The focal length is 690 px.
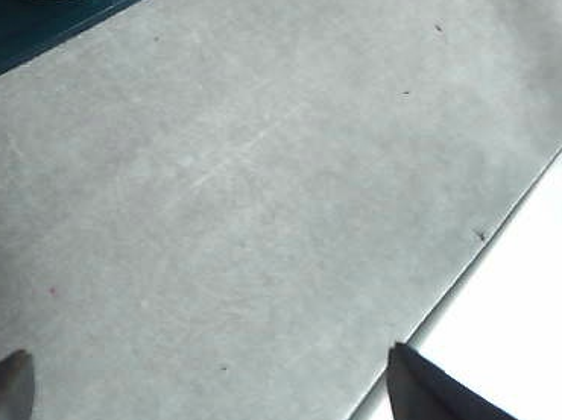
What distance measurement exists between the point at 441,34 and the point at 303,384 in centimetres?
29.1

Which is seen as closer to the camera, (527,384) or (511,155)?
(527,384)

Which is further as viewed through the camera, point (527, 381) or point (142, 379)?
point (527, 381)

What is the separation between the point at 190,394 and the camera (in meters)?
0.330

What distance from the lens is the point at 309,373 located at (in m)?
0.366

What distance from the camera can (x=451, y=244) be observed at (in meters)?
0.449

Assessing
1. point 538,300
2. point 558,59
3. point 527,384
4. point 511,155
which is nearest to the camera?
point 527,384

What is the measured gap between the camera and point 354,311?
39.4 centimetres

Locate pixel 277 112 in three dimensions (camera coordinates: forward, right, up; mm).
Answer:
(418, -2, 59)

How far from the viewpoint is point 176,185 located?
36.6 centimetres

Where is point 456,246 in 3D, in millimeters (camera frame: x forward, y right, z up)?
(451, 110, -23)

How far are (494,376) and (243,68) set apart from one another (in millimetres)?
237

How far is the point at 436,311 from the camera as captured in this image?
16.74 inches

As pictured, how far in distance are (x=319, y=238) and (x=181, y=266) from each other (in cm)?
8.9

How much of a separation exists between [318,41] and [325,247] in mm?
144

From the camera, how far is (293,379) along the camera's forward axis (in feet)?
1.182

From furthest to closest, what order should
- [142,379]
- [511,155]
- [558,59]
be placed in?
[558,59], [511,155], [142,379]

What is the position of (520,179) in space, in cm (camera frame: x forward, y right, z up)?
(50.4, 16.6, 2.1)

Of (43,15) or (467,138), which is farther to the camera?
(467,138)

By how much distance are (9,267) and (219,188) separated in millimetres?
121

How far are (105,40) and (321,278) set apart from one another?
18.0 centimetres

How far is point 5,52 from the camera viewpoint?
0.340m

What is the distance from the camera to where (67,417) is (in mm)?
298
